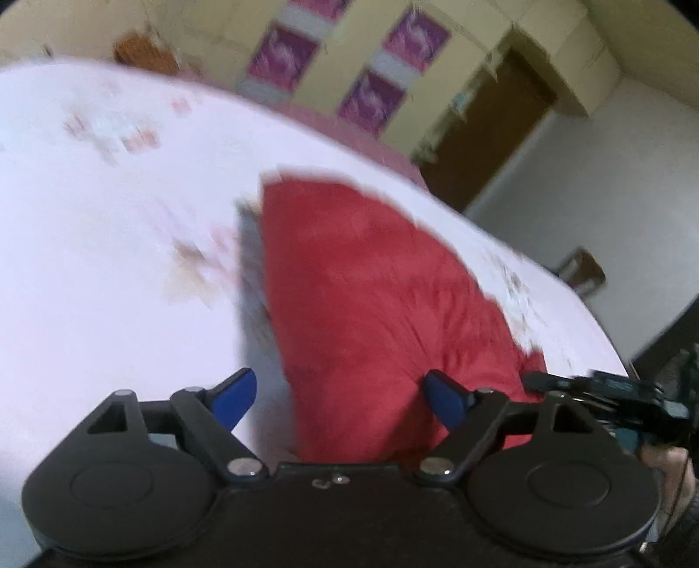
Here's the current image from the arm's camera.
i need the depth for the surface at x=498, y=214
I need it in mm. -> 3074
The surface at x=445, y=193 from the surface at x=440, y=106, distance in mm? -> 1184
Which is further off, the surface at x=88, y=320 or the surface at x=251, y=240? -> surface at x=251, y=240
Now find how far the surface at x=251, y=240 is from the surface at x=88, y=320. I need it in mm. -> 143
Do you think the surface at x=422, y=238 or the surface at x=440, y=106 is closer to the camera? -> surface at x=422, y=238
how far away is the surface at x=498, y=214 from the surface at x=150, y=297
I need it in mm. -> 3503
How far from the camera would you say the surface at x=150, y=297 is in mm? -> 167
